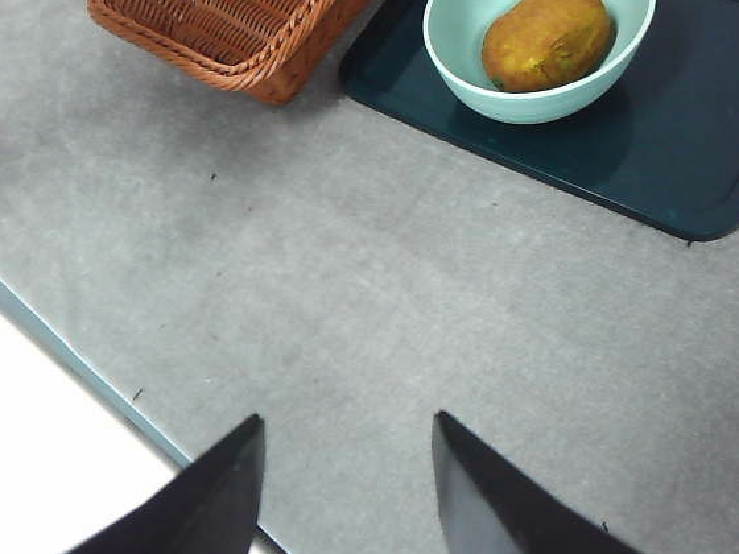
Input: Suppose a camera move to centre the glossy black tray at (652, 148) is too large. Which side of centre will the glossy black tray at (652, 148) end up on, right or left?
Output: left
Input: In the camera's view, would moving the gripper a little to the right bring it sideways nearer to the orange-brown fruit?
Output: yes
